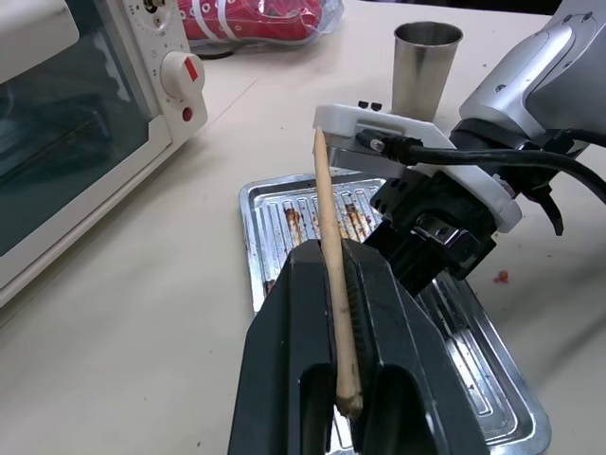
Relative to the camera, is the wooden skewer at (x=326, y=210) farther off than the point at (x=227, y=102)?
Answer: no
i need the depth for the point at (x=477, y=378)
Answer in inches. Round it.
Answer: 8 in, roughly.
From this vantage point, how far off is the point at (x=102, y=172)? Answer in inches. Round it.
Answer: I'd estimate 11 in.
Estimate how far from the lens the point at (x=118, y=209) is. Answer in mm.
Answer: Maybe 318 mm.
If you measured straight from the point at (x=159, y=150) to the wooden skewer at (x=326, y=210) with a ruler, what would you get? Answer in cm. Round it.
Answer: Best guess: 25 cm.
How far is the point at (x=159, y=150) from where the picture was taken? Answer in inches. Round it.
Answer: Close to 12 in.
